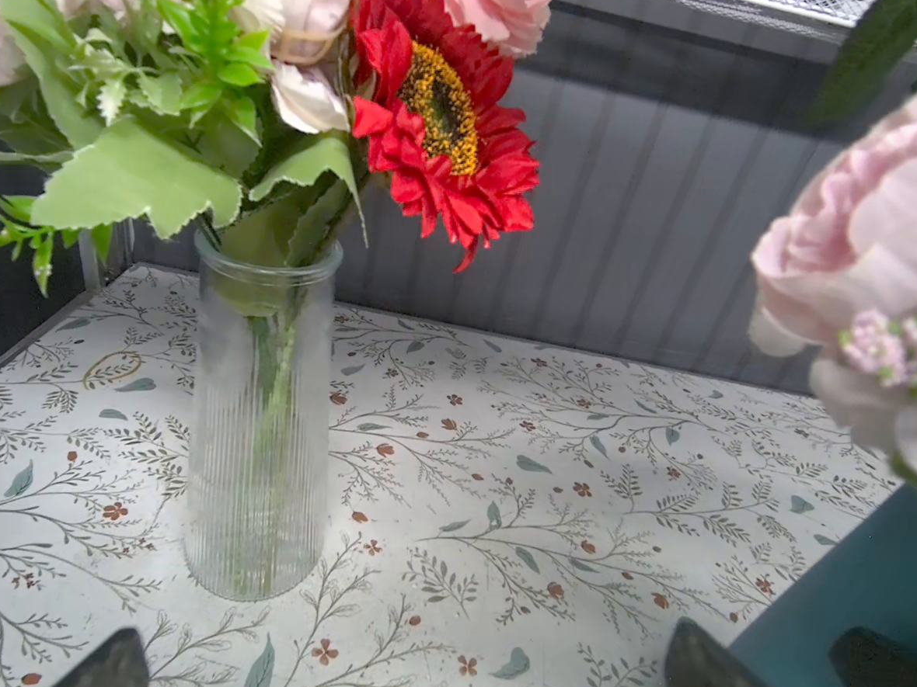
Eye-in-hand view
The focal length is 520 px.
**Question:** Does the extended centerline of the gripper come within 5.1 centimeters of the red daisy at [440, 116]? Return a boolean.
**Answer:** false

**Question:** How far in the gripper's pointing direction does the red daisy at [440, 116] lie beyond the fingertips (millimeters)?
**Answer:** 140 millimeters

